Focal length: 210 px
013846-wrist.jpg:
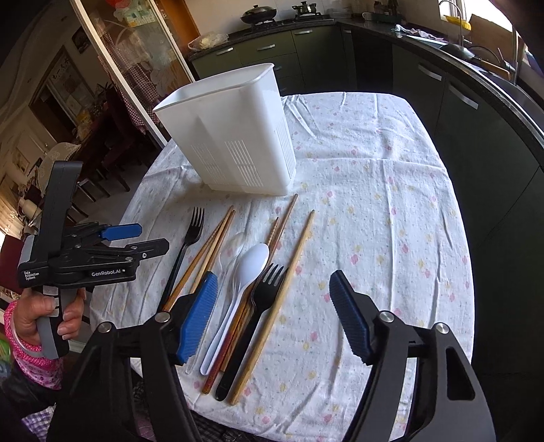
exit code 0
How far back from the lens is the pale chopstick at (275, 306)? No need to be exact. 0.20m
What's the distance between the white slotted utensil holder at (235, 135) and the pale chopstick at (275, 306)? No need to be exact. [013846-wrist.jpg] 0.18m
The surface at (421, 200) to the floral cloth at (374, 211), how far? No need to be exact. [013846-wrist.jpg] 0.07m
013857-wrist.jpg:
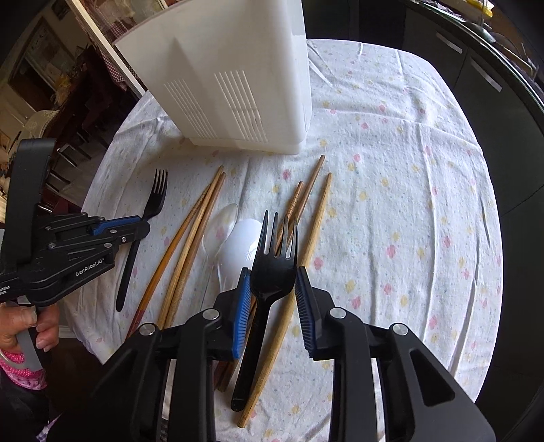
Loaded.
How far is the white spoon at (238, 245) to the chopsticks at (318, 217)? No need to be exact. 0.07m
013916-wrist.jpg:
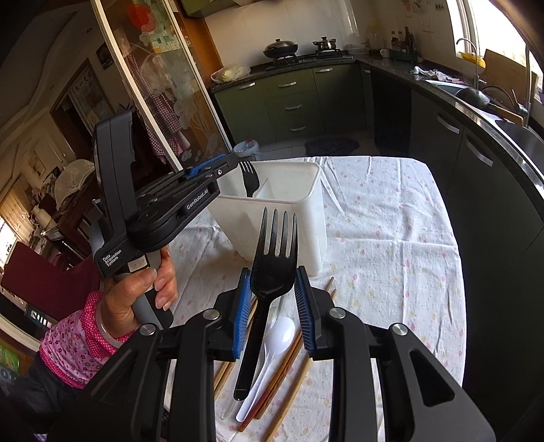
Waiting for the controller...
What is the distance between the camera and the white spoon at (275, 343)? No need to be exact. 0.25m
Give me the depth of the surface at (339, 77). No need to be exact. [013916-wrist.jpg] 1.32m
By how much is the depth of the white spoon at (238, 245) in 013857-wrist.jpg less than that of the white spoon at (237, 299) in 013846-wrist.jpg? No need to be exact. 0.04m
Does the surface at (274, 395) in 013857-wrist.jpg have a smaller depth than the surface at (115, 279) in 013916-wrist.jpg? Yes
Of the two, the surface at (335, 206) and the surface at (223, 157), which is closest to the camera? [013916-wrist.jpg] The surface at (223, 157)
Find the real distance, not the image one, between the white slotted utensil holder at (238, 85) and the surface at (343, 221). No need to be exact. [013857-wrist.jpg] 0.13m
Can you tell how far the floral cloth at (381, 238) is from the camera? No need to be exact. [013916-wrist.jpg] 0.30m
